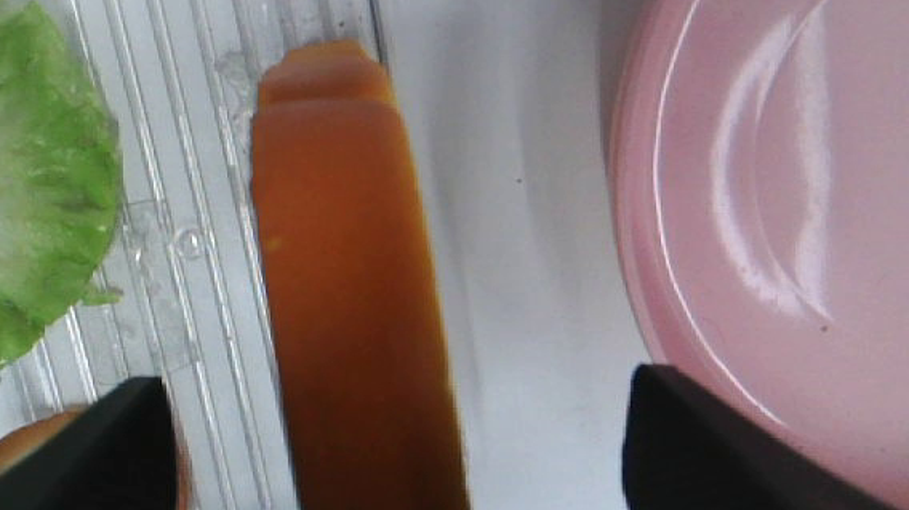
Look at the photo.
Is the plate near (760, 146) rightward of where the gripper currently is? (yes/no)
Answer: Yes.
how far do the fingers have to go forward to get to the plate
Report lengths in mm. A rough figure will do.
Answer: 96 mm.
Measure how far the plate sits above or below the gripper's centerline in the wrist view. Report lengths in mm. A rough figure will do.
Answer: 17 mm up.
